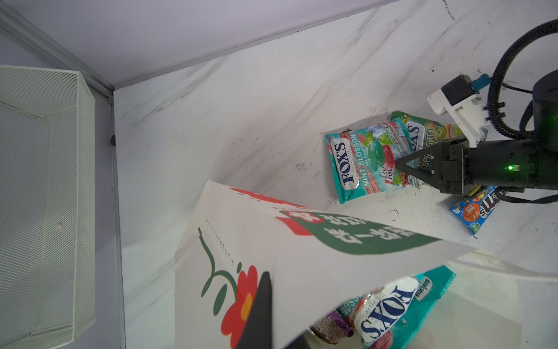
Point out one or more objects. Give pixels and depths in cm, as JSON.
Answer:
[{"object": "dark-brown wrapper", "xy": [329, 328], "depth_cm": 22.7}, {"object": "white paper bag", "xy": [301, 272], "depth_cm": 7.3}]

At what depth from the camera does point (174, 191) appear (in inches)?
16.89

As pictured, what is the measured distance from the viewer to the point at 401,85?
0.427 metres

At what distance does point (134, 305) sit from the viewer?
0.387 m

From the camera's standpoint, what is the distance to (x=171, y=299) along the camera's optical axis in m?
0.381

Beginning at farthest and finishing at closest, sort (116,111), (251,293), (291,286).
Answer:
1. (116,111)
2. (251,293)
3. (291,286)

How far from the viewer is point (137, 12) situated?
392 millimetres

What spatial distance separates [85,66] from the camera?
0.465 m

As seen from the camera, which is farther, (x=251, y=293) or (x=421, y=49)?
(x=421, y=49)

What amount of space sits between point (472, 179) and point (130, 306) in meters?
0.618

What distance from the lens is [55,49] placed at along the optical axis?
1.333 feet

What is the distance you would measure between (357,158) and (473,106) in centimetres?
16.4

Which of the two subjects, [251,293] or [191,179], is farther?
[191,179]

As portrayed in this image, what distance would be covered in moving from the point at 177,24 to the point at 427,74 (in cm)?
55.5

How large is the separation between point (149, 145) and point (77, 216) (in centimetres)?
26.0

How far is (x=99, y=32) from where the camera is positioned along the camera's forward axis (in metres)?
0.409

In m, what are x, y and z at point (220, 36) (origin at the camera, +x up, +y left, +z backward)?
(0.307, 0.129, -0.479)

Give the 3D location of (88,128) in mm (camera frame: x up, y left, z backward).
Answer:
(60, 277, -294)
